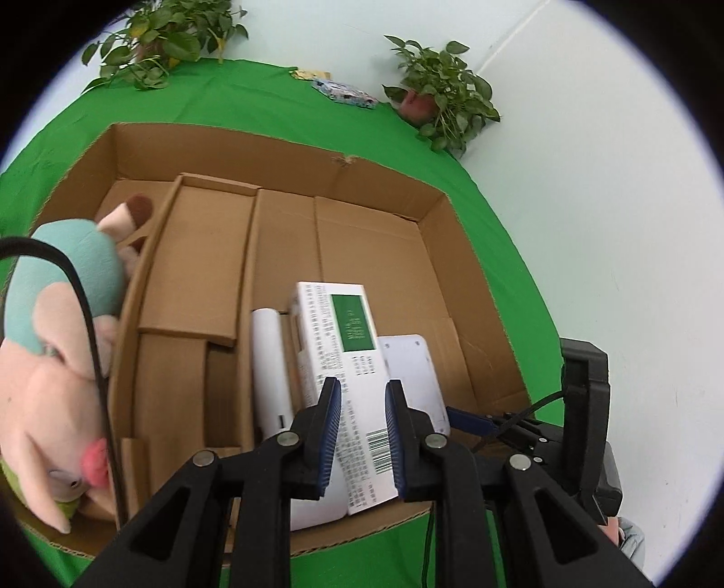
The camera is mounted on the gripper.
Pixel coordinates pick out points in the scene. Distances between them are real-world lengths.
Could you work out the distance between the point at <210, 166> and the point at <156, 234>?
14.5 centimeters
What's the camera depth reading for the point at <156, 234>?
15.1 centimeters
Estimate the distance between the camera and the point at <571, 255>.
54.0 centimeters
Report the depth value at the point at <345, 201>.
35.5 centimeters
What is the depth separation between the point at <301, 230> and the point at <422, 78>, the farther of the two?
30.9 centimeters
